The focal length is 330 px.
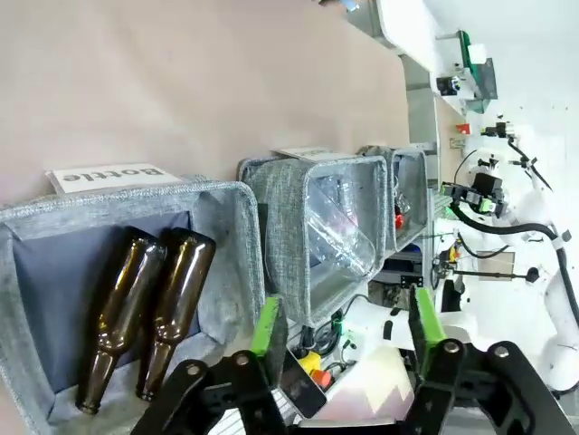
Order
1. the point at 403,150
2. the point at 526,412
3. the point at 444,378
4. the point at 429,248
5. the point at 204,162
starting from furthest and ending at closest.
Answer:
the point at 429,248, the point at 403,150, the point at 204,162, the point at 444,378, the point at 526,412

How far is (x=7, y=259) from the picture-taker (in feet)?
0.676

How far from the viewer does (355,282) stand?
0.556 m

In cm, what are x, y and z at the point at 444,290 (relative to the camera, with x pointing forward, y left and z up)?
(205.5, -105.7, -46.5)

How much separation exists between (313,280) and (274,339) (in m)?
0.451

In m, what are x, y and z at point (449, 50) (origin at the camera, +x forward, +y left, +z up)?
(1.799, -1.055, 1.145)

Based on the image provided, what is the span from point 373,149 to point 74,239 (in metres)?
0.604

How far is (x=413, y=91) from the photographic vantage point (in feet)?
5.727

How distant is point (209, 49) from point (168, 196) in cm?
20.3

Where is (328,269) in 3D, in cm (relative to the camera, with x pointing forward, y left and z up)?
(60.5, -7.1, -8.7)

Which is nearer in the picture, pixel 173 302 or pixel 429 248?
pixel 173 302

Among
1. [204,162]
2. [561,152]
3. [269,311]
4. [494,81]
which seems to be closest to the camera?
[269,311]

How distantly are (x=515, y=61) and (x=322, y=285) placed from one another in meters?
3.370

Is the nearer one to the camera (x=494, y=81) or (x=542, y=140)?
(x=494, y=81)

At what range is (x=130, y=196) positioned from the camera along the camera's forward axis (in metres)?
0.240

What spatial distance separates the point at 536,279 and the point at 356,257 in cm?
184.7

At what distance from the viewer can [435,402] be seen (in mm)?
76

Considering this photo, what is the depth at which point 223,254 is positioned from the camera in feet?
1.274

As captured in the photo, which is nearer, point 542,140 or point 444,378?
point 444,378

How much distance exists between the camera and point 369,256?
641 mm

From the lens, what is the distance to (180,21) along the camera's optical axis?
0.339 m

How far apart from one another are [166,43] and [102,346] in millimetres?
335

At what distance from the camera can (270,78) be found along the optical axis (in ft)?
1.550
